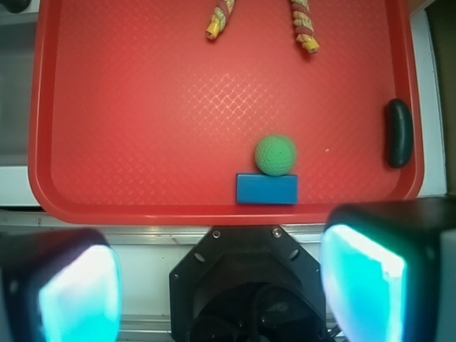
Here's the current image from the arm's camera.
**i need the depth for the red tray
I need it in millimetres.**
300

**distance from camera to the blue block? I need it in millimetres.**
284

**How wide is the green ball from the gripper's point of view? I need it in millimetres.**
42

